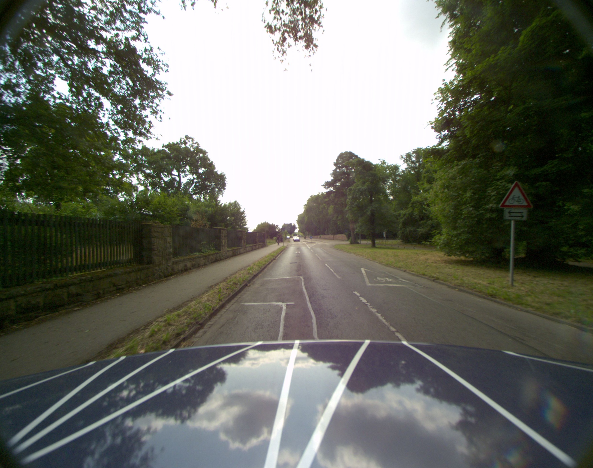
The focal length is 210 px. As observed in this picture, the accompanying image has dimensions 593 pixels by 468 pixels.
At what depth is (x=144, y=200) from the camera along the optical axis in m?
28.0

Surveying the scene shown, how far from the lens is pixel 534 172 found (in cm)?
865

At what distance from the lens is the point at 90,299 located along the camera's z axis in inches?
188

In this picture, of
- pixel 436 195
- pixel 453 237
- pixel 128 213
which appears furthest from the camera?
pixel 128 213

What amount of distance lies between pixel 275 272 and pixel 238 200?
109 feet

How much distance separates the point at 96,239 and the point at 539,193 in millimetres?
14937

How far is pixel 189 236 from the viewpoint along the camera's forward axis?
9629 millimetres

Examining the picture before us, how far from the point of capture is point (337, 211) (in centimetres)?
3652

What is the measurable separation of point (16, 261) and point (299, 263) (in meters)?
10.8

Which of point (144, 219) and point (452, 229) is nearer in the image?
point (452, 229)

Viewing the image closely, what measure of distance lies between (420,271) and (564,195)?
629 cm

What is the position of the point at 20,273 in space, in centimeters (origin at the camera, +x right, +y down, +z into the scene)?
(-506, 68, 379)

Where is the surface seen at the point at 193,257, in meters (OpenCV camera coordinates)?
(-4.90, 1.01, 9.84)

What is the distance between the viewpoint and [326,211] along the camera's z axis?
242 ft

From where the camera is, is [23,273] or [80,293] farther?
[80,293]

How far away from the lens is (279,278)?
8.55 meters

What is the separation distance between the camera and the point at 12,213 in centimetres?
541

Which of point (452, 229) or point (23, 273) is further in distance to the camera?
point (452, 229)

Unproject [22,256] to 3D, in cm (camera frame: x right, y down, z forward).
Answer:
(-502, 36, 380)

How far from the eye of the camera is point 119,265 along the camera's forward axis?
5906 millimetres

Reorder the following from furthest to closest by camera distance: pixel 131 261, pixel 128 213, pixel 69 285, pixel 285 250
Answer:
pixel 128 213 → pixel 285 250 → pixel 131 261 → pixel 69 285

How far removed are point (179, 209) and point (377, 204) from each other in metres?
28.3

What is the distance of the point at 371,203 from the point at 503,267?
56.5 feet
